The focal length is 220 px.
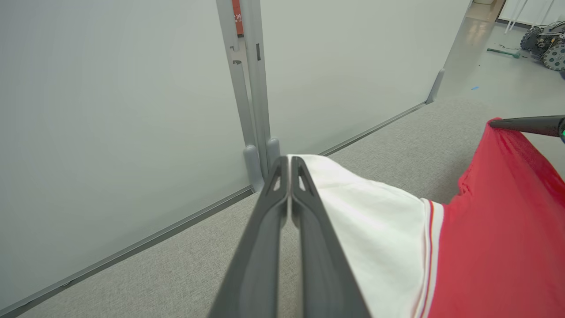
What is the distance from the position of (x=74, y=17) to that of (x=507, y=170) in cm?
66.8

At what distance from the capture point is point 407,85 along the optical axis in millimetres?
885

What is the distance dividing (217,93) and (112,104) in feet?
0.641

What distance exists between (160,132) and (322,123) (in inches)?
18.81

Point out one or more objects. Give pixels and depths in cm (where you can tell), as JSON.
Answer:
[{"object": "wheeled machine", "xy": [547, 39]}, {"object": "grey post", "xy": [260, 89], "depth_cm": 52.9}]

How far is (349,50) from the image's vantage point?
608 millimetres

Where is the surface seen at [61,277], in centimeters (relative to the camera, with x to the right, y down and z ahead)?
(-55.5, 31.6, 50.3)

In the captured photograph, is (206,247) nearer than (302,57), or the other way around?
(206,247)

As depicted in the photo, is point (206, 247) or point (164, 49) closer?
point (206, 247)

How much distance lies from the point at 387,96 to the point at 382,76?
118 millimetres

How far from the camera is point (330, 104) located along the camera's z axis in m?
0.692

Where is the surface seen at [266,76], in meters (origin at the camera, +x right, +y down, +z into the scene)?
(-0.038, -0.181, 0.514)

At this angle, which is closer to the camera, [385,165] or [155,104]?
[385,165]

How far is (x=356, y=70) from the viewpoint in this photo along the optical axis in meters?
0.670

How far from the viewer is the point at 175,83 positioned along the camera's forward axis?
42.1 centimetres

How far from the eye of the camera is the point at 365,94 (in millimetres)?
767

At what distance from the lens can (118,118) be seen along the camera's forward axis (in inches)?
15.74

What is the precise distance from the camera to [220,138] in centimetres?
55.1
